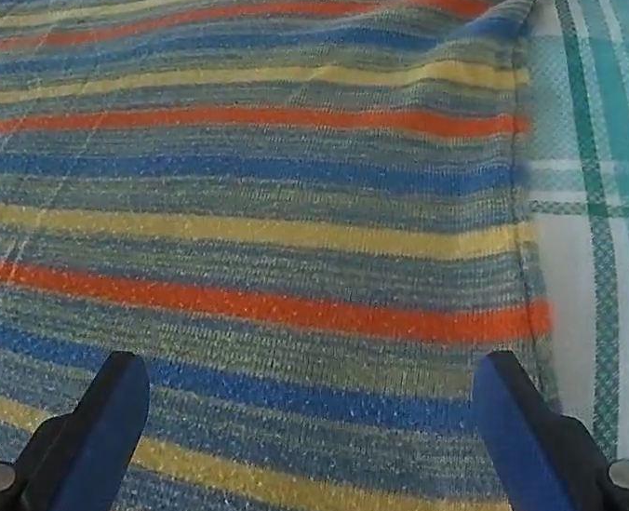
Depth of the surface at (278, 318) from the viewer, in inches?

About 6.7 in.

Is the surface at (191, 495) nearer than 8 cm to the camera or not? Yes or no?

No.

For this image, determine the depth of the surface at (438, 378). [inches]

About 6.0 in.

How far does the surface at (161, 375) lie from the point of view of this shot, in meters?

About 0.169 m.

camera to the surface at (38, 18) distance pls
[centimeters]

About 32.8 cm.

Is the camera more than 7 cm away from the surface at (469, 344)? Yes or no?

Yes.

